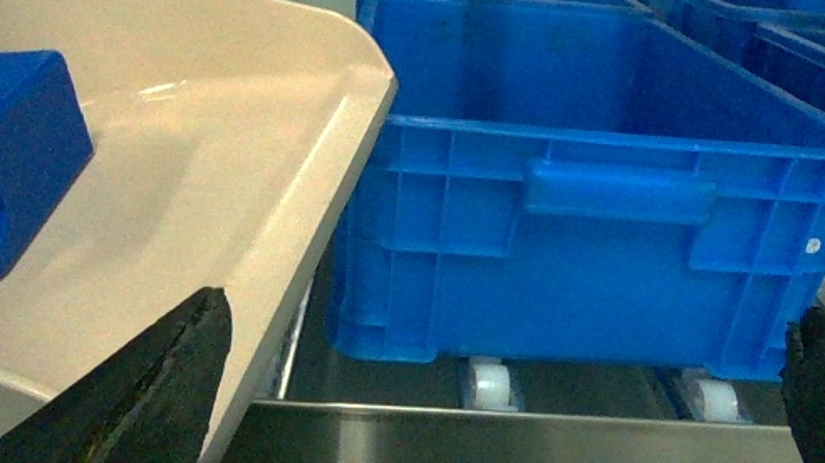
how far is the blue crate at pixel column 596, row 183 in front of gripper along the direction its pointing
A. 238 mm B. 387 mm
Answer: A. 238 mm
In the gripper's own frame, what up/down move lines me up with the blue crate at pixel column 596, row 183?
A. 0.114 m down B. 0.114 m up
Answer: A. 0.114 m down
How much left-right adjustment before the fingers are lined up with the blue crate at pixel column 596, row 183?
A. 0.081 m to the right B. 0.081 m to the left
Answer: A. 0.081 m to the right
